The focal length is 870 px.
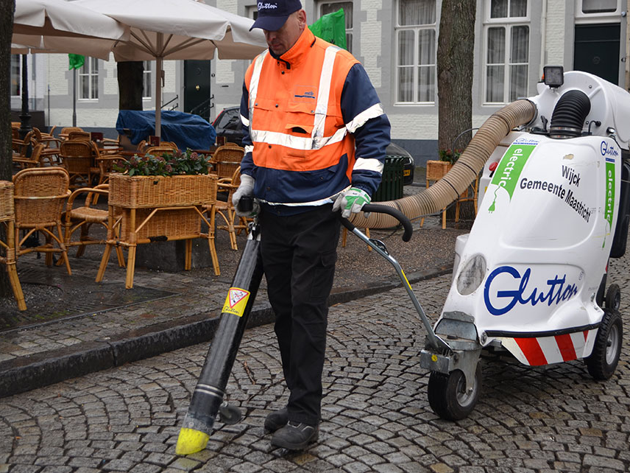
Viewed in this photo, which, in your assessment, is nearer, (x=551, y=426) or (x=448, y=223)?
(x=551, y=426)

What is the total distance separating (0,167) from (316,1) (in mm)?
17935

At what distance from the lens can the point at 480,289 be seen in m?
4.25

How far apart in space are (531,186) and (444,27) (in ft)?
24.9

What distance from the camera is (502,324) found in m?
4.27

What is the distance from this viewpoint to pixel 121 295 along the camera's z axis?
6.74m

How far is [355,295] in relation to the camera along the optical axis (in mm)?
7261

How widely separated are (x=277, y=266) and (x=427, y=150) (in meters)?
18.3

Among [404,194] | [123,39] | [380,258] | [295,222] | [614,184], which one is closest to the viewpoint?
[295,222]

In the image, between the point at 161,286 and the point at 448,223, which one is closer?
the point at 161,286

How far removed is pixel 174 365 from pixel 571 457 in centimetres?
247

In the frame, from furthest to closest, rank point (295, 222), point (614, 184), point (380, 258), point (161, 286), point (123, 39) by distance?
point (123, 39) > point (380, 258) > point (161, 286) > point (614, 184) > point (295, 222)

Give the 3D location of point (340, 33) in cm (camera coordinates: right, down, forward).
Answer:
(46, -367, 1569)

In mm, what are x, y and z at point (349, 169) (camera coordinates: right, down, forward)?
(159, -308, 4009)

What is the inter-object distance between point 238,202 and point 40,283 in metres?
3.57

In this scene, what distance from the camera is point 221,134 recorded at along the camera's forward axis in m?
19.1

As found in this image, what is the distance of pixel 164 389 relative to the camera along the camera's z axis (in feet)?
15.7

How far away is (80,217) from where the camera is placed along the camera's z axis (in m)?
7.74

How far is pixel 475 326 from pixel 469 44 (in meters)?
8.05

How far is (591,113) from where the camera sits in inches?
197

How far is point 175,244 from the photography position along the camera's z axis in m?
7.74

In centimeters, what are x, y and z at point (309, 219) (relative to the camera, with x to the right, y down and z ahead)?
(-2, -7, 382)

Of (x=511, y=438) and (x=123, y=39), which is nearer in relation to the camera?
(x=511, y=438)
